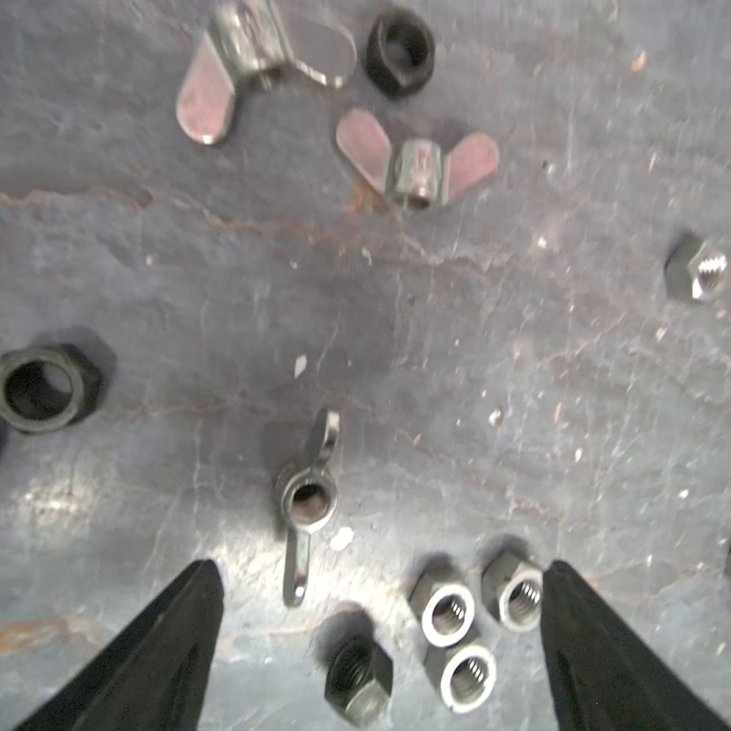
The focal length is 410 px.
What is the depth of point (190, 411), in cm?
12.7
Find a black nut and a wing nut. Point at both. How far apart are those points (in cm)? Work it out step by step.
Black nut: pixel (357, 680), depth ≈ 13.2 cm
Wing nut: pixel (306, 500), depth ≈ 12.6 cm
Gap in the image plane ≈ 5.9 cm
Depth gap = 13.2 - 12.6 = 0.6 cm
Total distance = √(gap in the image plane² + depth gap²) = √(5.9² + 0.6²) = 5.9 cm
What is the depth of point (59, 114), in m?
0.113
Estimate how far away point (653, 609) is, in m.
0.198
